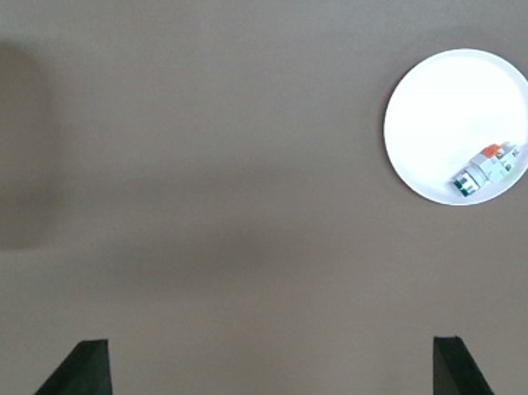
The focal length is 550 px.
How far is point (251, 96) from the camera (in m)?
0.658
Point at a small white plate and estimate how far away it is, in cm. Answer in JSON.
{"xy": [463, 101], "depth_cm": 65.1}
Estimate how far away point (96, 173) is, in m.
0.669
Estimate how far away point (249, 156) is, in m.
0.667
